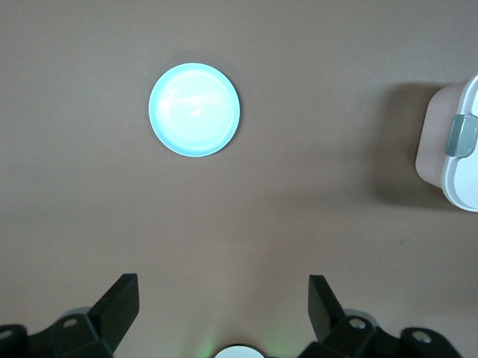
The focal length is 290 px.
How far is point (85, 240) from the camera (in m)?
0.670
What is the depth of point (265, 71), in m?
0.579
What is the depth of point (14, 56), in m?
0.587
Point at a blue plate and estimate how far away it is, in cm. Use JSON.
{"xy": [193, 100], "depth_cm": 58.8}
